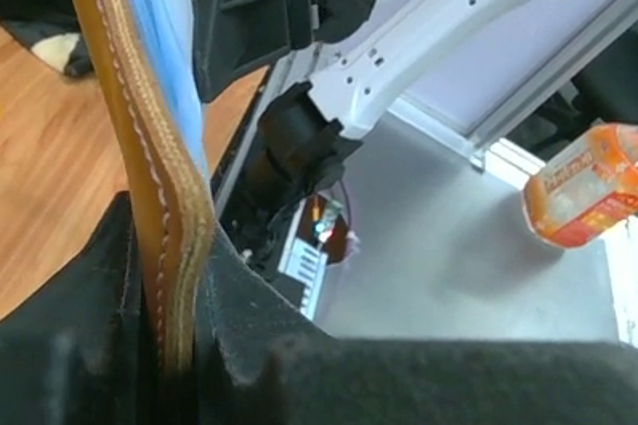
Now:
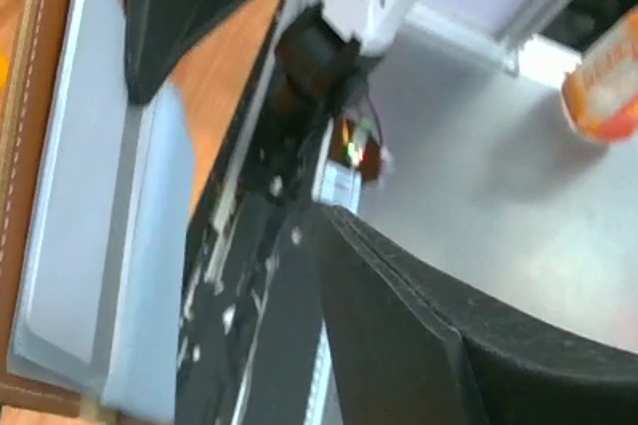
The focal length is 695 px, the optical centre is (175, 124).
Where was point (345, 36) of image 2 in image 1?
[328, 117]
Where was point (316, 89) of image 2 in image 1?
[293, 165]
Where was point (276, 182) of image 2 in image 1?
[246, 250]
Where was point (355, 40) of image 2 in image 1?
[337, 122]
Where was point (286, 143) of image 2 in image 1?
[258, 214]
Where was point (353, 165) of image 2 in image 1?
[320, 243]
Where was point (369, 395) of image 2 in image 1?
on the gripper
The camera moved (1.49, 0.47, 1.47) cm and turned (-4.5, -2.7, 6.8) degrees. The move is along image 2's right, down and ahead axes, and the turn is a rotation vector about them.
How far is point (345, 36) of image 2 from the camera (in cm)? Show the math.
In image 1: (328, 117)
Lens distortion: small
With the camera's turn undone = (328, 117) rotated by (4.5, 2.7, -6.8) degrees = (358, 42)
Disparity in x = 358 − 345 = 13 px
Pixels from centre = 358 − 175 = 183 px
Depth = (focal length × move right − pixels from centre × move ahead) / disparity = (695 × 1.49 − 183 × 1.47) / 13 = (1035.55 − 269.01) / 13 = 766.54 / 13 = 59.0 cm
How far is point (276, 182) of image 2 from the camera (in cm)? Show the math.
In image 1: (246, 250)
Lens distortion: small
With the camera's turn undone = (246, 250) rotated by (4.5, 2.7, -6.8) degrees = (289, 184)
Disparity in x = 289 − 276 = 13 px
Pixels from centre = 289 − 175 = 114 px
Depth = (focal length × move right − pixels from centre × move ahead) / disparity = (695 × 1.49 − 114 × 1.47) / 13 = (1035.55 − 167.58) / 13 = 867.97 / 13 = 66.8 cm
